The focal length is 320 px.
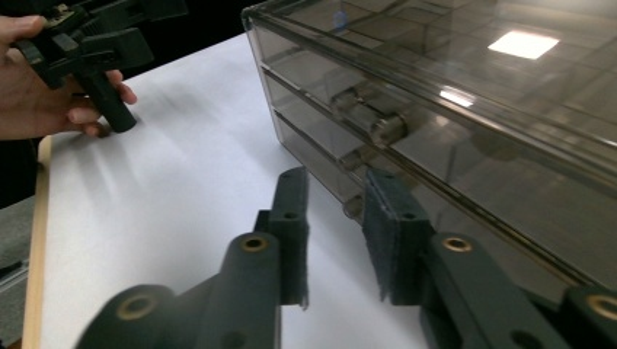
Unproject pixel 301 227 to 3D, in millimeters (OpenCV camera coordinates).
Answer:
(-1, 12, 73)

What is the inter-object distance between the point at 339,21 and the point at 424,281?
0.586 feet

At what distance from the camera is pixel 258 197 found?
22.2cm

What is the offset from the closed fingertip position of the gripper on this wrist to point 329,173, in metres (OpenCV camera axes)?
(0.005, -0.007, 0.084)

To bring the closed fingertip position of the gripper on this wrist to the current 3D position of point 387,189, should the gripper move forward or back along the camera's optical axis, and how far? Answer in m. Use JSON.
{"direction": "back", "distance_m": 0.028}

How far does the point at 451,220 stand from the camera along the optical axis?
0.096 meters

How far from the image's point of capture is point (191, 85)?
1.219 ft

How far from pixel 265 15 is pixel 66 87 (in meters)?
0.255

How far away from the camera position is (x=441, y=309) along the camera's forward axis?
0.064 meters

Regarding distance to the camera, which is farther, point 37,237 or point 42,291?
point 37,237

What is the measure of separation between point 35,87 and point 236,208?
0.763 feet

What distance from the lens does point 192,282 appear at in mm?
184

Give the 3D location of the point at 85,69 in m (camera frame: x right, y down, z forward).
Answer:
(-0.159, -0.075, 0.223)

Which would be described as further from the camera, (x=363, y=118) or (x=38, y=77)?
(x=38, y=77)

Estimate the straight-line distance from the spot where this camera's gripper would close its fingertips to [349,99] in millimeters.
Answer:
34

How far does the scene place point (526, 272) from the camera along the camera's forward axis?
0.081m

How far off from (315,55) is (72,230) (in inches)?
8.94

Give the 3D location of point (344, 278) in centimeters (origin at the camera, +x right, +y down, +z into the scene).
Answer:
(1.9, 5.6, 16.8)

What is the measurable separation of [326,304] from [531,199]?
116 mm

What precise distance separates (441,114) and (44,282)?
0.255m

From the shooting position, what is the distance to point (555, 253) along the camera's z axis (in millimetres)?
72

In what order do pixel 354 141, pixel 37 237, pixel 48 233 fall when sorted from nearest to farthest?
pixel 354 141, pixel 48 233, pixel 37 237

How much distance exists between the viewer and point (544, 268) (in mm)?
76

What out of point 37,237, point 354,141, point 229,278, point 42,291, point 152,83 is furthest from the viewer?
point 152,83

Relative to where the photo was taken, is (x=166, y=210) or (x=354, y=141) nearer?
(x=354, y=141)

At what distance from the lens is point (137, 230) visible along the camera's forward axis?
221 millimetres

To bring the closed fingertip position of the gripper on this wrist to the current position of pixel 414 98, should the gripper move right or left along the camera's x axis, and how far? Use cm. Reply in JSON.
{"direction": "right", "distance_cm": 1.9}
